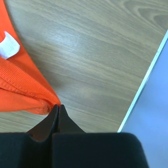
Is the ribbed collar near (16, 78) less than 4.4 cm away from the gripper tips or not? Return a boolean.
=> False
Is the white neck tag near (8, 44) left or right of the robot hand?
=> left
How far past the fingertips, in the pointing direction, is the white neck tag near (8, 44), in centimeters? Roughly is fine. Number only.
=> 9
